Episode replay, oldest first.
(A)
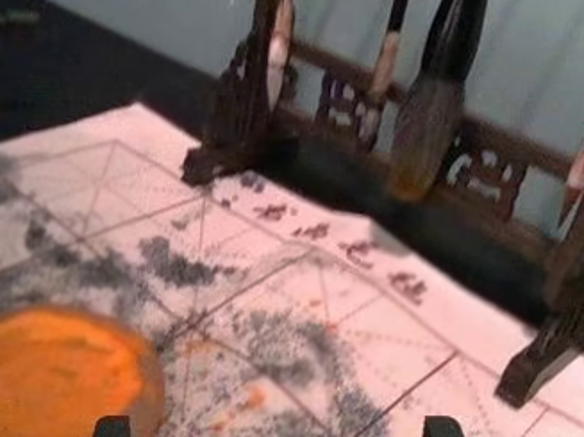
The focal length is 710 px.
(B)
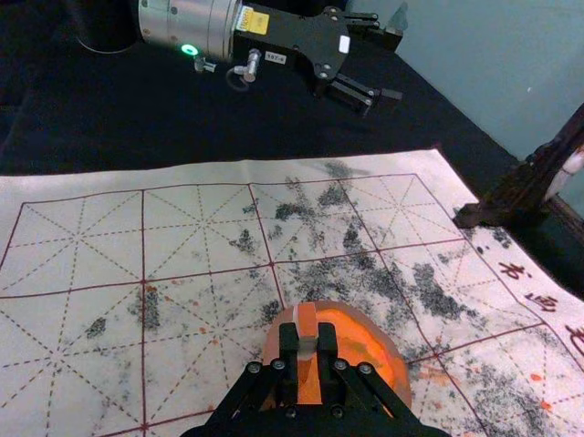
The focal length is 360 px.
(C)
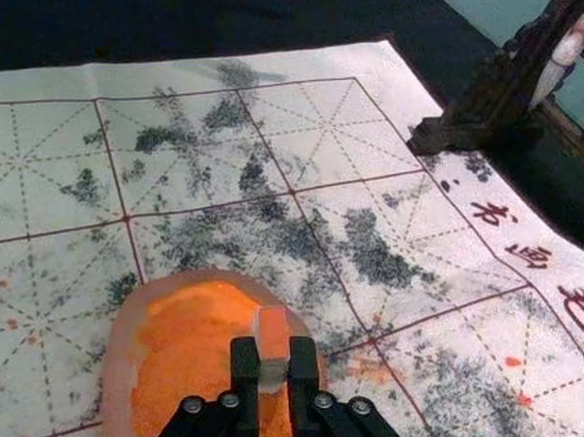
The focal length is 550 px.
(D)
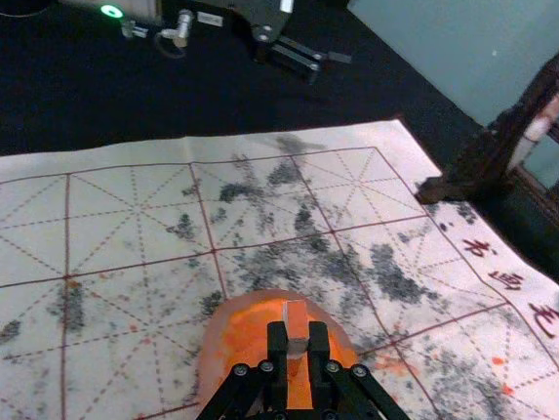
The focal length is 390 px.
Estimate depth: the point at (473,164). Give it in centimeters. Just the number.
33.5

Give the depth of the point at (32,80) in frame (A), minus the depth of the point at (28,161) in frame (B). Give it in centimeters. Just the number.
26.1

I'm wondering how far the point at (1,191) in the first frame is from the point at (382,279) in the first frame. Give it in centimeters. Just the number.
24.6

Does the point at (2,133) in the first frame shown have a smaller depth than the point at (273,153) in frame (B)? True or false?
False

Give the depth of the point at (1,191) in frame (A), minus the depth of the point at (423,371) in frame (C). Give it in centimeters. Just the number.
17.6

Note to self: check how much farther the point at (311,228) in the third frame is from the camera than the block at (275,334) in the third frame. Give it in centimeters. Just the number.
15.7

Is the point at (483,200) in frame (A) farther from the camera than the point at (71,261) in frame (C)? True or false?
True

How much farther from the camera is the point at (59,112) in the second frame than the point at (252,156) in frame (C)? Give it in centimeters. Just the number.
6.3

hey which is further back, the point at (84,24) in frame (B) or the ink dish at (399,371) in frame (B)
point at (84,24) in frame (B)

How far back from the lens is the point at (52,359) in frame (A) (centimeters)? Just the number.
30.4

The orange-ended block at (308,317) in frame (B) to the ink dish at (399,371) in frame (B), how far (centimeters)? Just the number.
11.4

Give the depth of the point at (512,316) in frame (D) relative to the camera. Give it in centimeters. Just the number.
27.1

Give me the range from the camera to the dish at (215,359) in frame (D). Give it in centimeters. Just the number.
21.6

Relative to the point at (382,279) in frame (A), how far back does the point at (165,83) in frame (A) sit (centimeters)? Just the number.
23.1

